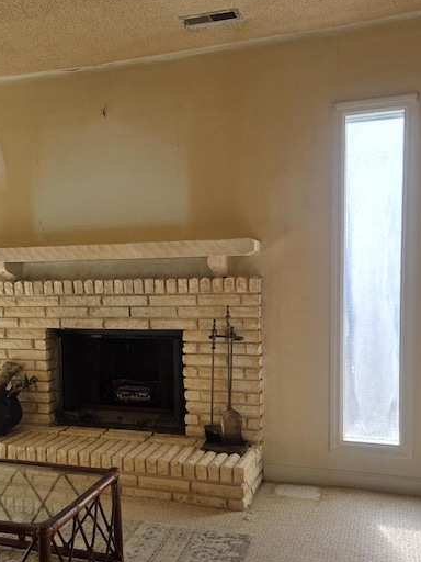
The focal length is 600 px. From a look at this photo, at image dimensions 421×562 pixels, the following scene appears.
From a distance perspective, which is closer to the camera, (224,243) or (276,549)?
(276,549)

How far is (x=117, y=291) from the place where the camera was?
3.47 metres

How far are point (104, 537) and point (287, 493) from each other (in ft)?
3.90

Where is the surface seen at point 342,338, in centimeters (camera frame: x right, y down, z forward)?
(69, 31, 320)

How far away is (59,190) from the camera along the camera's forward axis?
12.1ft

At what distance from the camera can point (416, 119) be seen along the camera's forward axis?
3.07m

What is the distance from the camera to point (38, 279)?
372 cm

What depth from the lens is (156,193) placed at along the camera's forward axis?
3.51 meters

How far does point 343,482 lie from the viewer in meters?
3.19

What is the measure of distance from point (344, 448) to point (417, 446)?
0.36 metres

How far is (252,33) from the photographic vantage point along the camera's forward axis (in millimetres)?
3185

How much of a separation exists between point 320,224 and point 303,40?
0.94 metres

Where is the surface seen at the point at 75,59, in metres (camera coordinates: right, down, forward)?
(-0.77, -1.24, 3.43)

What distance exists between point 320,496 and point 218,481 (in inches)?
21.8

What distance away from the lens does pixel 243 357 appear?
128 inches

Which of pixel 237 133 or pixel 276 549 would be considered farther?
pixel 237 133

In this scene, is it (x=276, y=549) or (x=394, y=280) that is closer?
(x=276, y=549)

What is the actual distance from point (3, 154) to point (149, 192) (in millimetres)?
1036

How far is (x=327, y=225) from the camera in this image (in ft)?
10.5

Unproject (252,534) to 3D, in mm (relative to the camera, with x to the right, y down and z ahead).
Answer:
(190, 1135, 2624)

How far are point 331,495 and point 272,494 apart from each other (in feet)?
0.99
